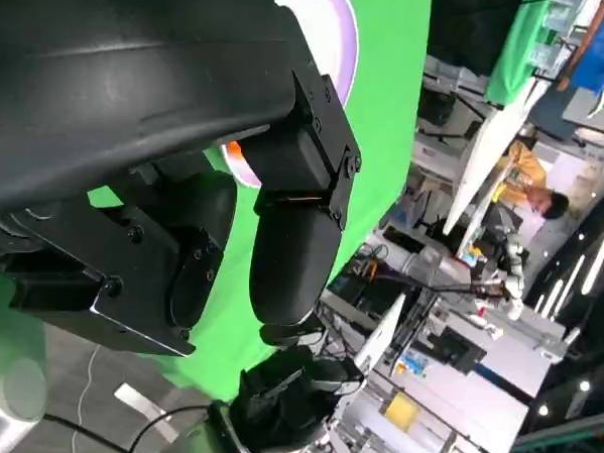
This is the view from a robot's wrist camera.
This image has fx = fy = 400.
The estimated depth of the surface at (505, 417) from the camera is 10.3 ft.
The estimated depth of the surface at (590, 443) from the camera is 10.0 ft.
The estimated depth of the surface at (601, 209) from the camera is 12.6 ft.
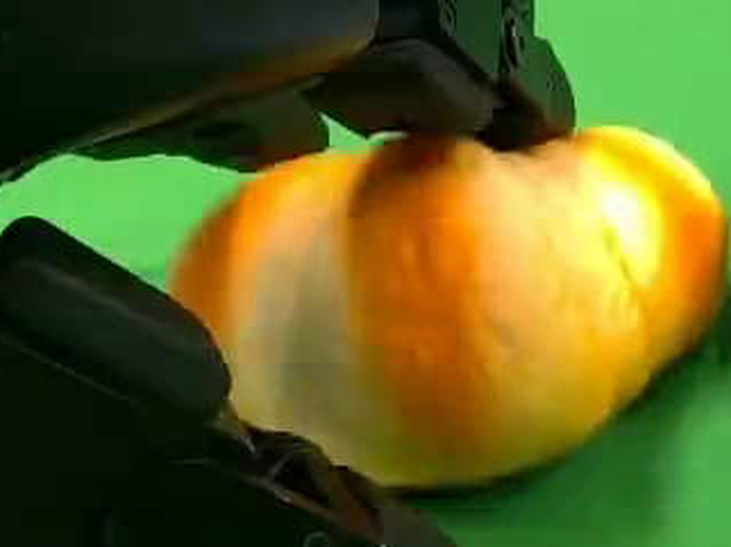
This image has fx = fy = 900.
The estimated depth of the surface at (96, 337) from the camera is 0.3 ft.
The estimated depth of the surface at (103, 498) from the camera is 0.3 ft.
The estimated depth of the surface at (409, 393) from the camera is 0.4 ft.
